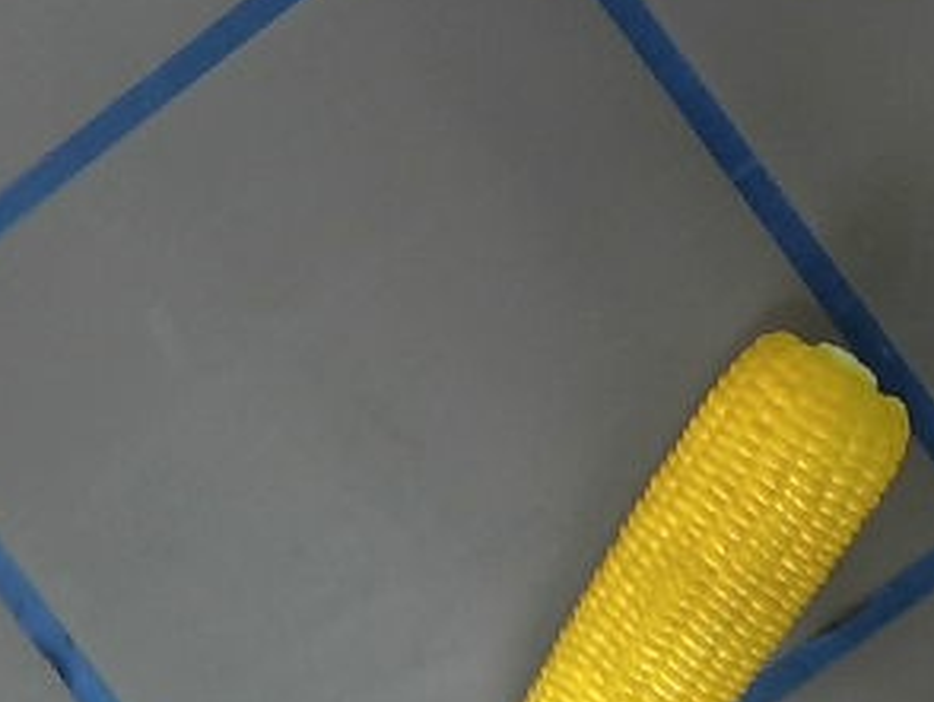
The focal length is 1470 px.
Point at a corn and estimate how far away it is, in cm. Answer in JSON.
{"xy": [786, 459], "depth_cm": 36.9}
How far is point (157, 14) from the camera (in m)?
0.415
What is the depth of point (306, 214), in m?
0.417
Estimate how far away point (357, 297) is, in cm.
41.8
